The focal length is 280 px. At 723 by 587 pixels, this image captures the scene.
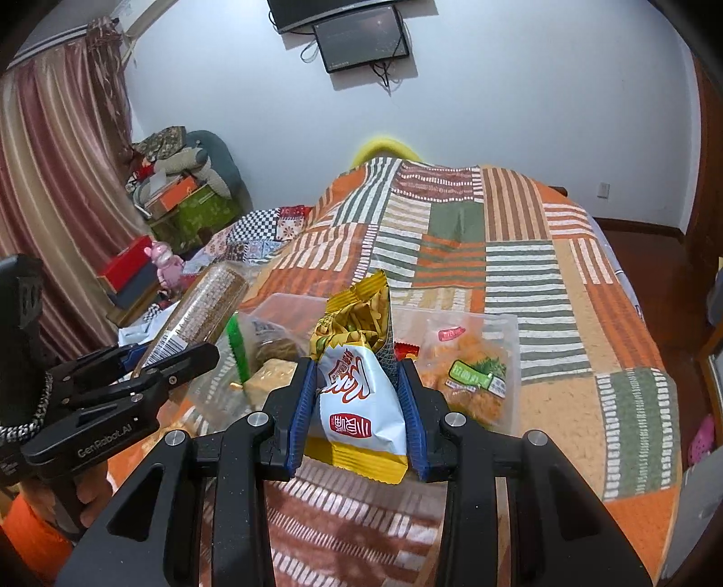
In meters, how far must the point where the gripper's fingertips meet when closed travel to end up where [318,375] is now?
0.03

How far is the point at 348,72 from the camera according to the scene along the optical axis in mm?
1005

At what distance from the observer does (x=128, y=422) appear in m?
0.08

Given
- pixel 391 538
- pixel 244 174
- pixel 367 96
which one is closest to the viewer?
pixel 391 538

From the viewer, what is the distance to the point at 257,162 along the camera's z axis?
1457mm

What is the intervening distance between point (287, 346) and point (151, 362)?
108 millimetres

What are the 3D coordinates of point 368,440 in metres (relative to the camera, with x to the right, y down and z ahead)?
(0.005, 0.047, 0.085)

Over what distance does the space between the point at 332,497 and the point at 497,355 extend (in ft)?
0.52

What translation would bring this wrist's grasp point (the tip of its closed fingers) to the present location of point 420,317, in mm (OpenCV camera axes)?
(57, -21, 111)

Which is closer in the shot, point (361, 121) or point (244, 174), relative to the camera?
point (361, 121)

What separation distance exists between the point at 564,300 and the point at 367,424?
1.118 ft

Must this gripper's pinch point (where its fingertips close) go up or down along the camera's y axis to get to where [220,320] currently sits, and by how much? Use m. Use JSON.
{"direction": "up", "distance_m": 0.022}

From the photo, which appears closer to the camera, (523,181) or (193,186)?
(523,181)

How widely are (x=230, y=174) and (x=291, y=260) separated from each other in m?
1.27

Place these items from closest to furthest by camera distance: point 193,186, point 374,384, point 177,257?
1. point 374,384
2. point 177,257
3. point 193,186

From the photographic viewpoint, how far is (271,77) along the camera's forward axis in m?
1.07

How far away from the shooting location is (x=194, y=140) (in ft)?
4.25

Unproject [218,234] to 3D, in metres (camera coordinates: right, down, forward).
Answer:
(-0.593, -0.288, 1.101)

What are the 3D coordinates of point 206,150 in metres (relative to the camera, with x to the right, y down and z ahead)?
(-0.865, -0.882, 1.306)

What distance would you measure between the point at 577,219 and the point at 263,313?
538 mm

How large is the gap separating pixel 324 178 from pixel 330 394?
154.8 centimetres

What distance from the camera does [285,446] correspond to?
0.225ft

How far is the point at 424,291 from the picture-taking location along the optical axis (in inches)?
16.02

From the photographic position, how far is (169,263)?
0.90m

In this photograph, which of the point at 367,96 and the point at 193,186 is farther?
the point at 193,186

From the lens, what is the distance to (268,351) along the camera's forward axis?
0.21 m

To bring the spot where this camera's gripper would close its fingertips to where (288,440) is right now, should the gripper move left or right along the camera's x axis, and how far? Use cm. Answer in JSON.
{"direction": "left", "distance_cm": 1.9}
